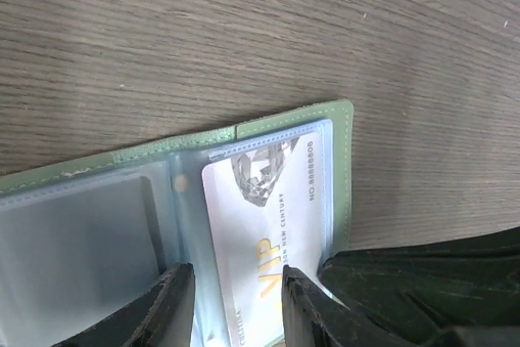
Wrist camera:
[INFO] the empty sleeve located at (50, 246) left or right of hand: left
